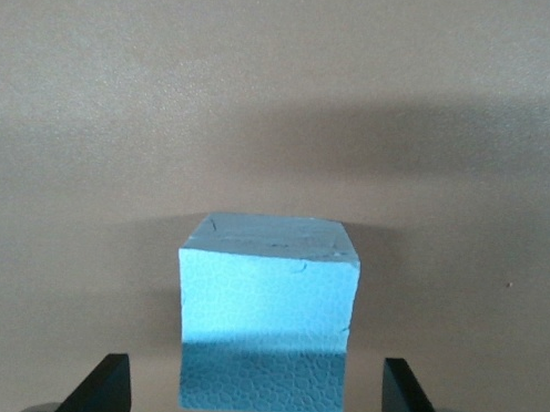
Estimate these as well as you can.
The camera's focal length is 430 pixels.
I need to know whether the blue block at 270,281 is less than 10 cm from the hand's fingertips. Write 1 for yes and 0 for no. 1
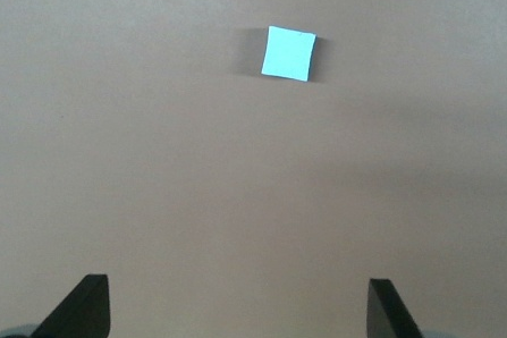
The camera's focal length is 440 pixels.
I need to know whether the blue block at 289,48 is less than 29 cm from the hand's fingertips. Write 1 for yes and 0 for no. 0
